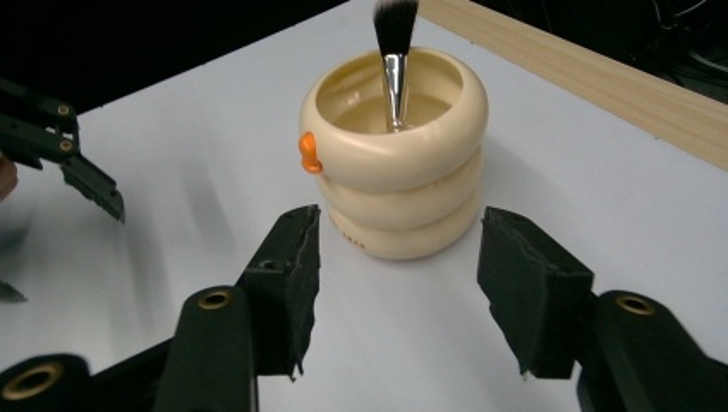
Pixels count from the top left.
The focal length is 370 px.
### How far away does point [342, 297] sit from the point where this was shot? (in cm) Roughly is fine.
Its depth is about 23 centimeters.

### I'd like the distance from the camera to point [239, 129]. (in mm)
366 millimeters, roughly.

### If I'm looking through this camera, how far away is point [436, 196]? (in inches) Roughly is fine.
It's roughly 8 inches from the lens.

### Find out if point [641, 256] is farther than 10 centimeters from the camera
yes

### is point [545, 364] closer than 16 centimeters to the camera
yes

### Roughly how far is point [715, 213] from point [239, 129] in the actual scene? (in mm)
About 372 millimeters, straight-line.

